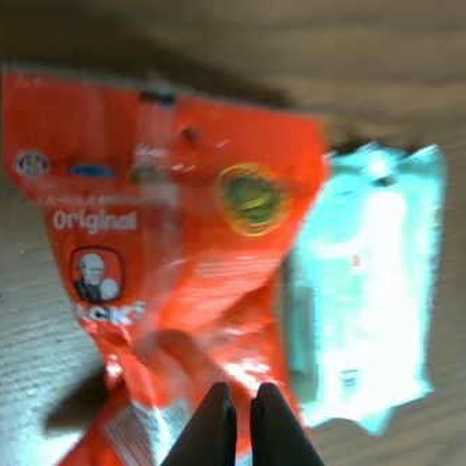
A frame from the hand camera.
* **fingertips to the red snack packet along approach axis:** 71 mm.
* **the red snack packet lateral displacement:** 21 mm to the left.
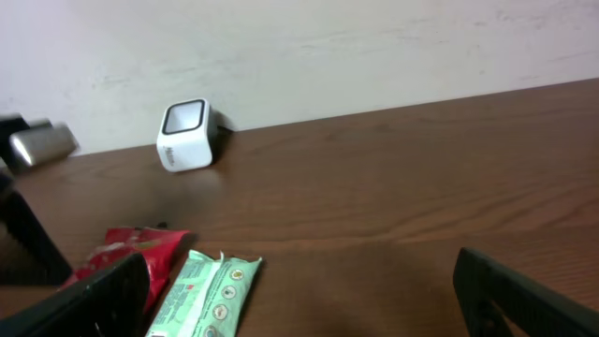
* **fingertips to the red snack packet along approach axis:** 207 mm.
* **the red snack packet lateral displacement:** 169 mm to the left.
